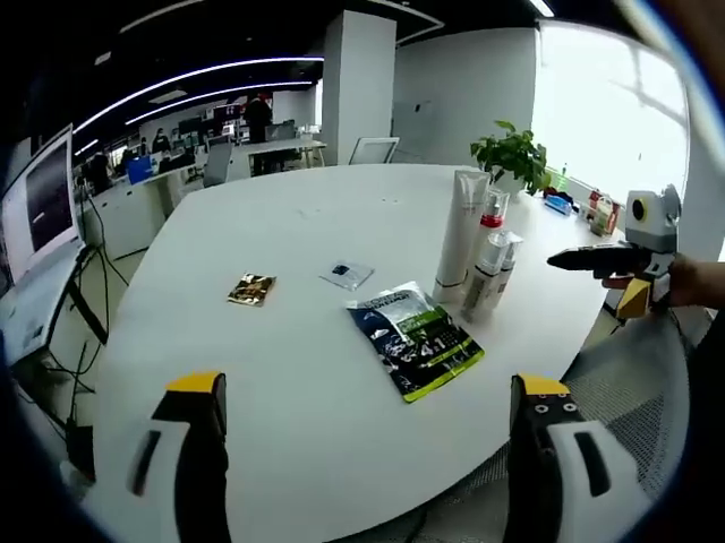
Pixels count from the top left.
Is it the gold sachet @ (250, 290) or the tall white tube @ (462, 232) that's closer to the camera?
The tall white tube.
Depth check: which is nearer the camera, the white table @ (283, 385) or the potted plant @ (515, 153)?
The white table.
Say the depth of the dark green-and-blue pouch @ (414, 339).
~27.6 cm.
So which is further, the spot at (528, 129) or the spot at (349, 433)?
The spot at (528, 129).
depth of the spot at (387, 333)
~28.4 cm.
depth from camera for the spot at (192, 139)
~339.5 cm.
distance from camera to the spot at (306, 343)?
~26.9 cm.
